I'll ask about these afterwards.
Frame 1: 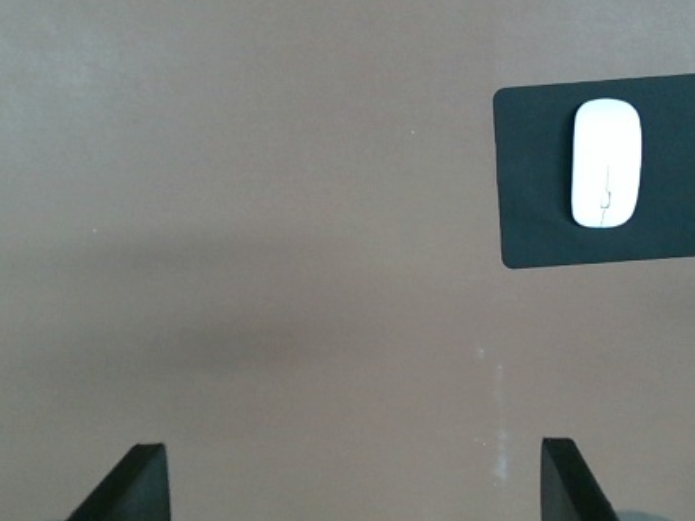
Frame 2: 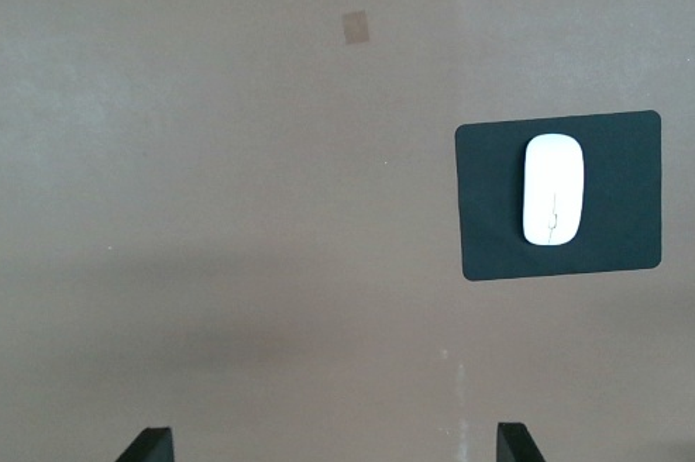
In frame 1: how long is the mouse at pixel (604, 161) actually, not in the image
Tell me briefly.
Estimated 0.112 m.
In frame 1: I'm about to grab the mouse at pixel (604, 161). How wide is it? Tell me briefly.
About 0.060 m, judging by the image.
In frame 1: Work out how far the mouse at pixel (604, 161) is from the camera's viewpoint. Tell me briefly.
The camera is 0.545 m from the mouse at pixel (604, 161).
